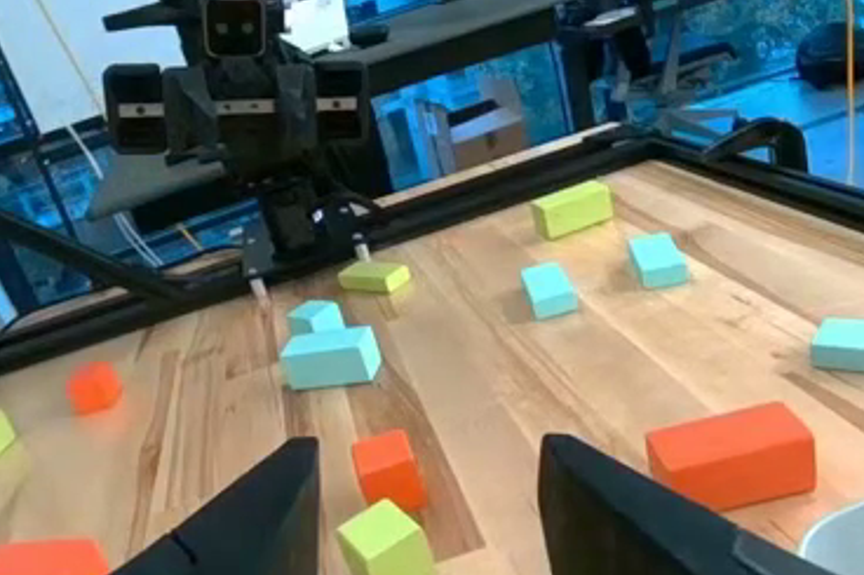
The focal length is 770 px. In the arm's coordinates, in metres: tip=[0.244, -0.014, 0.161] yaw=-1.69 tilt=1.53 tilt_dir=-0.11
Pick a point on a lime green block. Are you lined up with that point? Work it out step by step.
Lime green block: at (381, 536)
Spot straight below the gripper: below the picture
Offset right in the picture ≈ -0.044 m
Offset up in the picture ≈ 0.178 m
Picture right, in the arm's axes = (cos(yaw), sin(yaw)) = (cos(-1.69), sin(-1.69)) = (-0.119, -0.993)
Picture up, in the arm's axes = (-sin(yaw), cos(yaw)) = (0.993, -0.119)
Move = offset right × picture right + offset up × picture up = -0.044 × (-0.119, -0.993) + 0.178 × (0.993, -0.119) = (0.182, 0.023) m
Goal = tip + move = (0.244, -0.014) + (0.182, 0.023) = (0.426, 0.009) m
Distance to move = √(0.182² + 0.023²) = 0.183 m
Lined up (within 0.02 m)? 0.183 ≥ 0.02, so no
